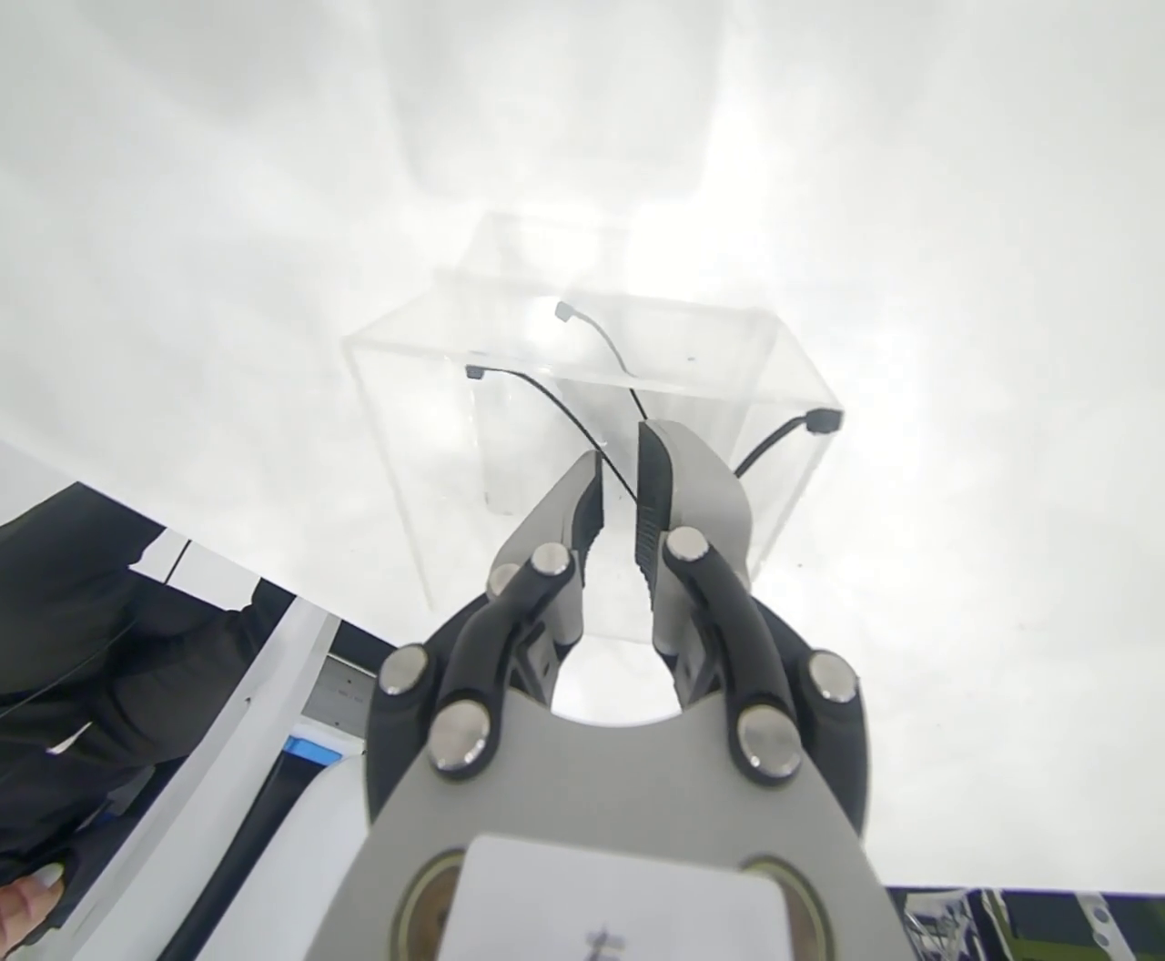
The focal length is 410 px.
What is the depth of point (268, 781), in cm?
28.4
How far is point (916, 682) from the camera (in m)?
0.205
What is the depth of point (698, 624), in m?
0.075
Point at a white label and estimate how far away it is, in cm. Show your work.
Location: (523, 902)
Endpoints: (454, 898), (783, 898)
Size in pixels = 783 - 454 = 329 px
Real size ≈ 3.5 cm
Distance from the camera = focal length * real size / size in pixels = 410 * 3.5 / 329 = 4.4 cm
